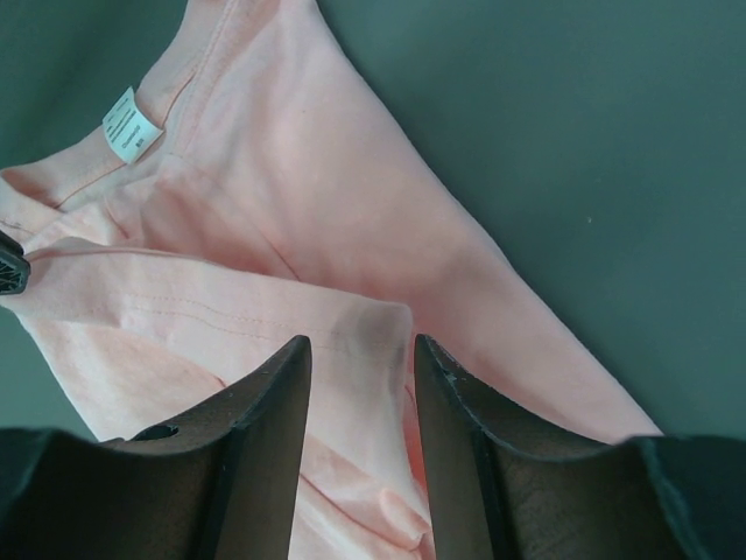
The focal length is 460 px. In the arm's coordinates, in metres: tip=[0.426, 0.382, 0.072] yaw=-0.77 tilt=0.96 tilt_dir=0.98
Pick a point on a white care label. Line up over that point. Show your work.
White care label: pixel (131, 133)
Where the gripper would land: (369, 343)
Offset right in the image ≈ -0.127 m
Offset up in the image ≈ 0.096 m
Image right, in the arm's axes = (cos(yaw), sin(yaw)) = (cos(-0.77), sin(-0.77)) = (0.718, -0.696)
Image up, in the arm's axes = (-sin(yaw), cos(yaw)) = (0.696, 0.718)
Move = offset right × image right + offset up × image up = -0.127 × (0.718, -0.696) + 0.096 × (0.696, 0.718) = (-0.024, 0.157) m
Goal = tip + move = (0.426, 0.382) + (-0.024, 0.157) = (0.402, 0.539) m
Length of the move = √((-0.024)² + 0.157²) = 0.159 m
Lined up before moving (within 0.02 m)? 0.159 ≥ 0.02, so no
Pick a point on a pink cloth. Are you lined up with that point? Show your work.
Pink cloth: pixel (283, 212)
Where the gripper would land: (369, 343)
Offset right in the image ≈ -0.044 m
Offset up in the image ≈ 0.053 m
Image right, in the arm's axes = (cos(yaw), sin(yaw)) = (cos(-0.77), sin(-0.77)) = (0.718, -0.696)
Image up, in the arm's axes = (-sin(yaw), cos(yaw)) = (0.696, 0.718)
Move = offset right × image right + offset up × image up = -0.044 × (0.718, -0.696) + 0.053 × (0.696, 0.718) = (0.005, 0.069) m
Goal = tip + move = (0.426, 0.382) + (0.005, 0.069) = (0.431, 0.451) m
Length of the move = √(0.005² + 0.069²) = 0.069 m
Lined up (within 0.02 m)? 0.069 ≥ 0.02, so no
